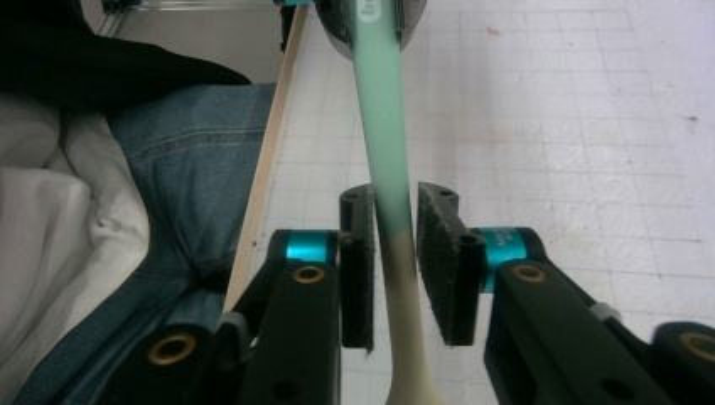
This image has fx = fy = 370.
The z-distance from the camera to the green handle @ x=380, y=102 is 3.7in.
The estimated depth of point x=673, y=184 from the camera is 8.1in.
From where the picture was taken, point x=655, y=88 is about 9.2in away.
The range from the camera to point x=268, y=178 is 9.3in.
